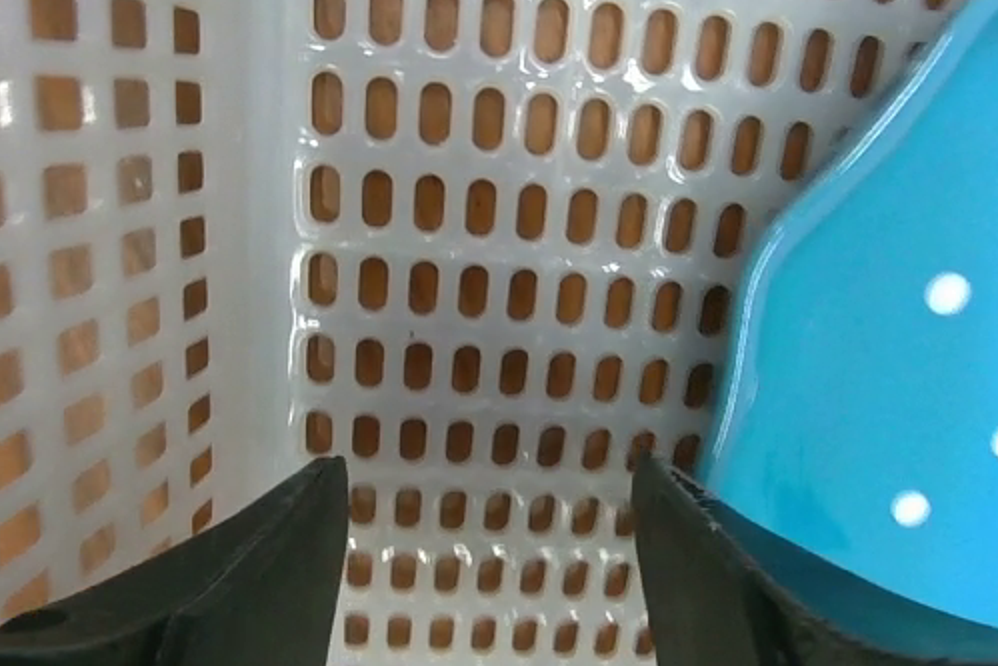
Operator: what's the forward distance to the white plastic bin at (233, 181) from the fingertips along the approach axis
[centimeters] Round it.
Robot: It's 3 cm.
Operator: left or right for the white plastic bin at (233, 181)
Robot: Left for the white plastic bin at (233, 181).
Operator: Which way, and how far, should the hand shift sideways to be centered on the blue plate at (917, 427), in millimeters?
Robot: Roughly 82 mm right.
